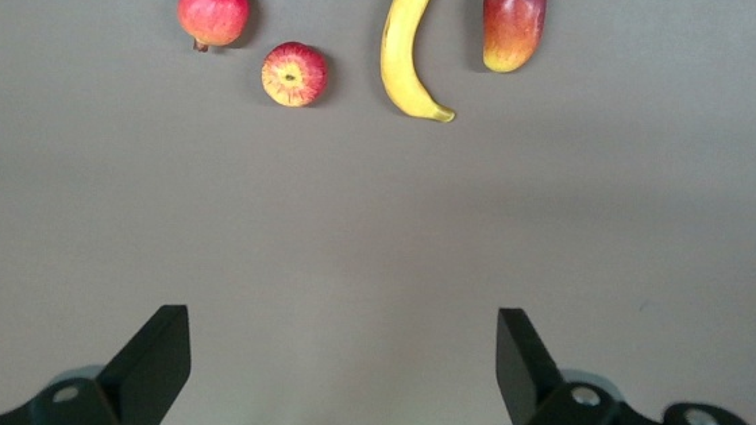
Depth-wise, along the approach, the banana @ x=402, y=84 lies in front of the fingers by 43.5 cm.
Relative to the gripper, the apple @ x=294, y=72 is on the left.
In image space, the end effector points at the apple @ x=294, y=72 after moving up.
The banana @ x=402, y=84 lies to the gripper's right.
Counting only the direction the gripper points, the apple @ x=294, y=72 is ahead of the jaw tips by 41.3 cm.
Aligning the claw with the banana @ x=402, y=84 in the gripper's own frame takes 4.0 cm right and 8.5 cm up.
